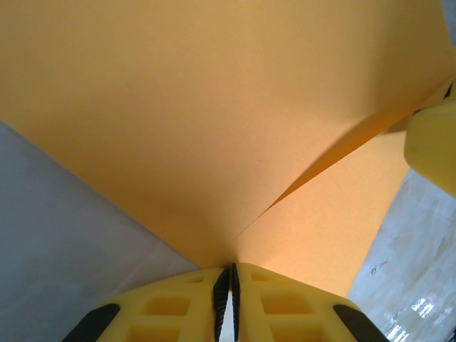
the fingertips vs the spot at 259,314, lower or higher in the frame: Higher
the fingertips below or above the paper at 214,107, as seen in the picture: Below
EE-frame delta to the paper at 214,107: Left by 0.3 cm, up by 5.6 cm, back by 0.0 cm
